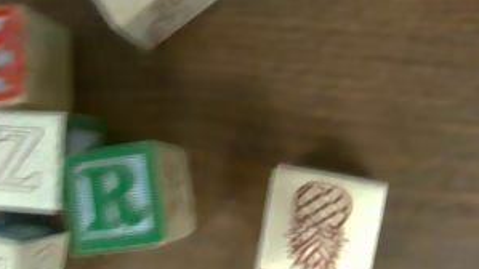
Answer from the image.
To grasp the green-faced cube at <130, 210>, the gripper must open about 4.1 cm.
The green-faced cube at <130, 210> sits 15.3 cm from the camera.
